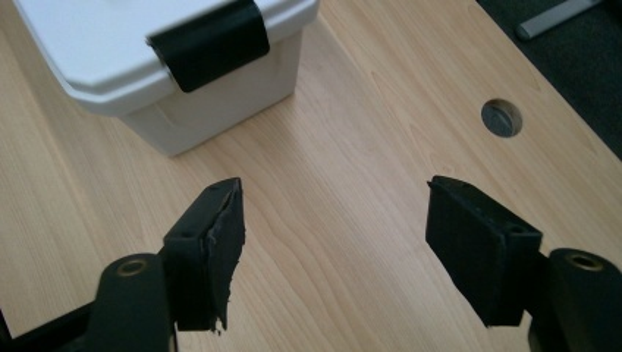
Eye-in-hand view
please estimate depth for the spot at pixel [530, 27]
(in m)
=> Maybe 1.157 m.
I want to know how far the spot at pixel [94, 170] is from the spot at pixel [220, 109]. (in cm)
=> Around 14.4 cm, point to point.
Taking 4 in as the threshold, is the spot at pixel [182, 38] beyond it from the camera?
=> Yep
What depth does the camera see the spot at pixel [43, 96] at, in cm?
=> The depth is 32.8 cm.
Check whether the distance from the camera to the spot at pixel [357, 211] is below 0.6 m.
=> Yep
